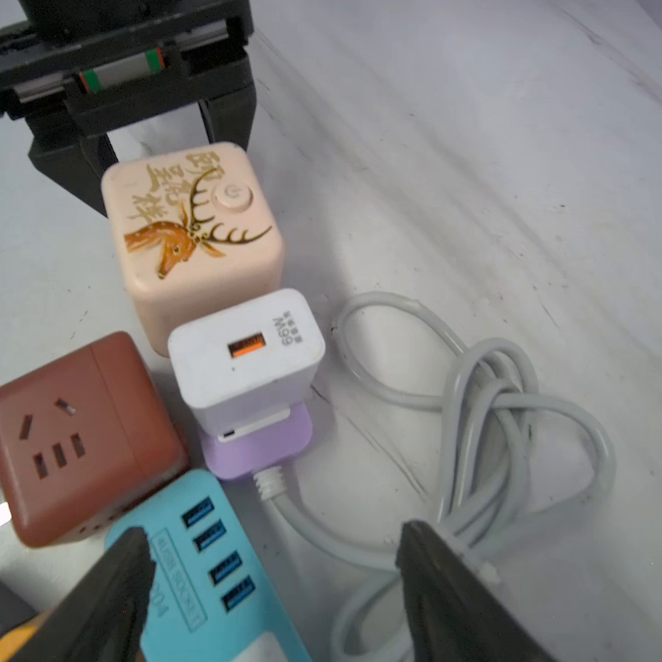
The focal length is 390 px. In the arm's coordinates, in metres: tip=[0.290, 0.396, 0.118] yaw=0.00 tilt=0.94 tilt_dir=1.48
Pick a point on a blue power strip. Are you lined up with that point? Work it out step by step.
Blue power strip: pixel (204, 562)
Where the gripper would land if it went straight down: (255, 545)
Offset right in the picture ≈ -0.019 m
Offset up in the picture ≈ -0.006 m
Picture right, in the arm's axes = (cos(yaw), sin(yaw)) = (cos(0.00), sin(0.00)) = (1.000, 0.000)
Picture up, in the arm's axes = (-sin(yaw), cos(yaw)) = (0.000, 1.000)
Move = offset right * picture right + offset up * picture up = -0.019 * (1.000, 0.000) + (-0.006) * (0.000, 1.000) = (-0.019, -0.006) m
Goal = tip + move = (0.290, 0.396) + (-0.019, -0.006) = (0.271, 0.390) m
Distance to move = sqrt((-0.019)^2 + (-0.006)^2) = 0.01992 m
Lined up (within 0.02 m)? 0.01992 < 0.02, so yes
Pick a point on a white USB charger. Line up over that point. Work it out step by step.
White USB charger: pixel (248, 351)
Where the gripper would land if it went straight down: (255, 545)
Offset right in the picture ≈ -0.008 m
Offset up in the picture ≈ 0.056 m
Picture right, in the arm's axes = (cos(yaw), sin(yaw)) = (cos(0.00), sin(0.00)) = (1.000, 0.000)
Picture up, in the arm's axes = (-sin(yaw), cos(yaw)) = (0.000, 1.000)
Move = offset right * picture right + offset up * picture up = -0.008 * (1.000, 0.000) + 0.056 * (0.000, 1.000) = (-0.008, 0.056) m
Goal = tip + move = (0.290, 0.396) + (-0.008, 0.056) = (0.282, 0.452) m
Distance to move = sqrt((-0.008)^2 + 0.056^2) = 0.057 m
Lined up to begin with (within 0.02 m)? 0.057 >= 0.02, so no
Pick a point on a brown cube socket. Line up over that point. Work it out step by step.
Brown cube socket: pixel (78, 436)
Where the gripper would land if it went straight down: (255, 545)
Offset right in the picture ≈ -0.066 m
Offset up in the picture ≈ 0.032 m
Picture right, in the arm's axes = (cos(yaw), sin(yaw)) = (cos(0.00), sin(0.00)) = (1.000, 0.000)
Picture up, in the arm's axes = (-sin(yaw), cos(yaw)) = (0.000, 1.000)
Move = offset right * picture right + offset up * picture up = -0.066 * (1.000, 0.000) + 0.032 * (0.000, 1.000) = (-0.066, 0.032) m
Goal = tip + move = (0.290, 0.396) + (-0.066, 0.032) = (0.224, 0.428) m
Distance to move = sqrt((-0.066)^2 + 0.032^2) = 0.073 m
Lined up to begin with (within 0.02 m)? 0.073 >= 0.02, so no
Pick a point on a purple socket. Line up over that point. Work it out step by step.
Purple socket: pixel (266, 444)
Where the gripper would land if it went straight down: (255, 545)
Offset right in the picture ≈ 0.004 m
Offset up in the picture ≈ 0.036 m
Picture right, in the arm's axes = (cos(yaw), sin(yaw)) = (cos(0.00), sin(0.00)) = (1.000, 0.000)
Picture up, in the arm's axes = (-sin(yaw), cos(yaw)) = (0.000, 1.000)
Move = offset right * picture right + offset up * picture up = 0.004 * (1.000, 0.000) + 0.036 * (0.000, 1.000) = (0.004, 0.036) m
Goal = tip + move = (0.290, 0.396) + (0.004, 0.036) = (0.294, 0.432) m
Distance to move = sqrt(0.004^2 + 0.036^2) = 0.036 m
Lined up to begin with (within 0.02 m)? 0.036 >= 0.02, so no
